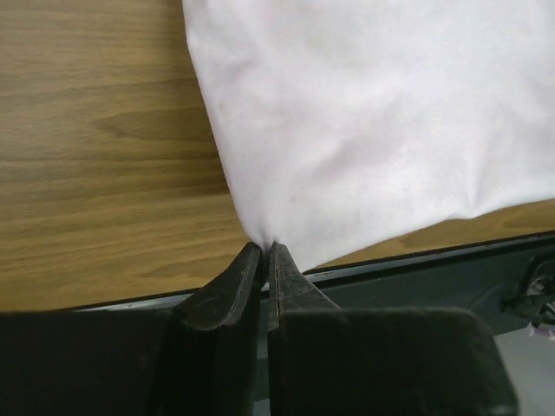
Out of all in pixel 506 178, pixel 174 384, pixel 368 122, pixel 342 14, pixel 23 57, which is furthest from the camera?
pixel 506 178

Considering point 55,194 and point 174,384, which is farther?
point 55,194

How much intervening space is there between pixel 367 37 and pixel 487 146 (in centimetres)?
11.5

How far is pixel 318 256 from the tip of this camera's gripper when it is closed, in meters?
0.049

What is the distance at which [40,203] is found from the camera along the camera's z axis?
16.9cm

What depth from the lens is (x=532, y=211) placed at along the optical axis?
0.308 meters

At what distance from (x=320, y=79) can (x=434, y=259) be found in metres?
0.200

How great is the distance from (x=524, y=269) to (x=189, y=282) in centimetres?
34.2

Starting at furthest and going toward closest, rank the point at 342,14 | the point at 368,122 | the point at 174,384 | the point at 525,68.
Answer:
the point at 525,68, the point at 368,122, the point at 342,14, the point at 174,384

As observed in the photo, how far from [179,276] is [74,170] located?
0.293 feet

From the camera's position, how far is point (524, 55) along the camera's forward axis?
0.680 feet

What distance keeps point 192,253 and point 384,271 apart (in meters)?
0.159

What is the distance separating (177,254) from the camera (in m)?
0.210

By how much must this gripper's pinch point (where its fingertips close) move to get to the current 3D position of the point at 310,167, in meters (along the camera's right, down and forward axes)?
(0.022, -0.040, 0.033)

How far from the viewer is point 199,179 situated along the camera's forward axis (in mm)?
191

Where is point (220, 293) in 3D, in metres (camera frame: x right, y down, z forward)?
(-0.016, 0.021, 0.090)

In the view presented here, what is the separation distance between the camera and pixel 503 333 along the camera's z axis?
1.351ft

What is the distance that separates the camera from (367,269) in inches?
10.71

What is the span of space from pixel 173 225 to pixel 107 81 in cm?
8.3

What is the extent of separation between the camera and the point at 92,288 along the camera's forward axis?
0.665 ft

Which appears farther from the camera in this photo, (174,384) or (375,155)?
(375,155)

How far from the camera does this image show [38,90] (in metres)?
0.146

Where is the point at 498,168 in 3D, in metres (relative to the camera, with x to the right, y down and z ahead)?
(0.149, -0.030, 0.229)

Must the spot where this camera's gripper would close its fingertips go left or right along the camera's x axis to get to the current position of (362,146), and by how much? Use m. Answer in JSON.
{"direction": "right", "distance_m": 0.052}

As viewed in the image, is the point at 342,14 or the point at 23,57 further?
the point at 342,14

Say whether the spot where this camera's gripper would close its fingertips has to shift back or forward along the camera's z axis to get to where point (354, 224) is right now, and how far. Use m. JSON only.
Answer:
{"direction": "forward", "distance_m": 0.040}

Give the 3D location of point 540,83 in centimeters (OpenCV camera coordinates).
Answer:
(17.2, -8.5, 22.2)
